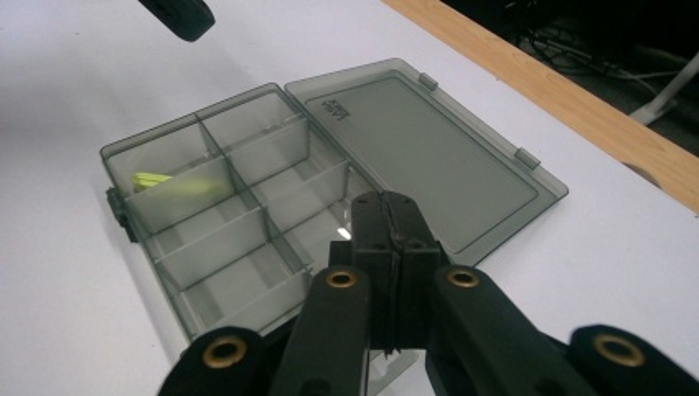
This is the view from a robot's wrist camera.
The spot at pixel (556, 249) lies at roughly 25.4 cm from the camera.
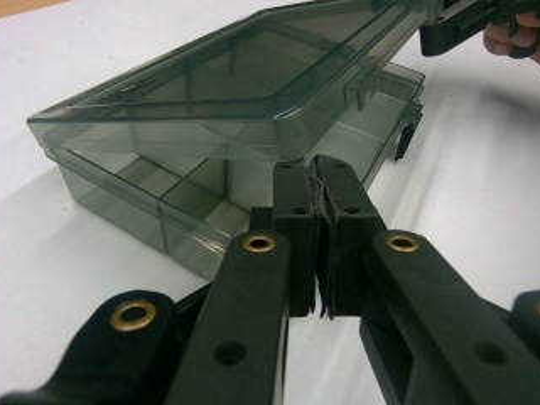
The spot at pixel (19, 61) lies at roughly 28.0 cm from the camera.
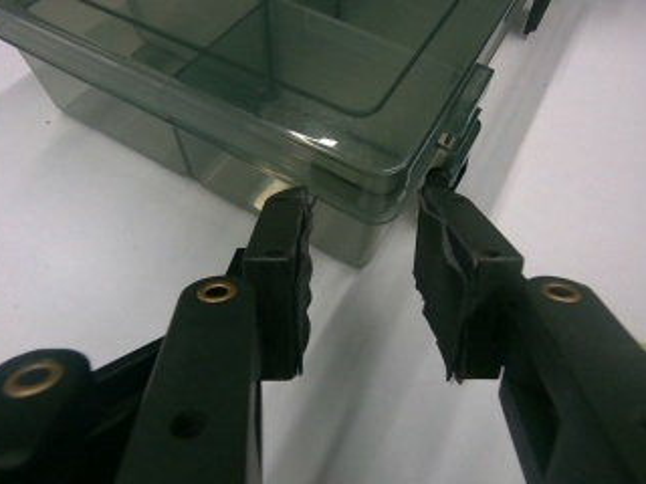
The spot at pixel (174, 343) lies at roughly 6.2 cm from the camera.
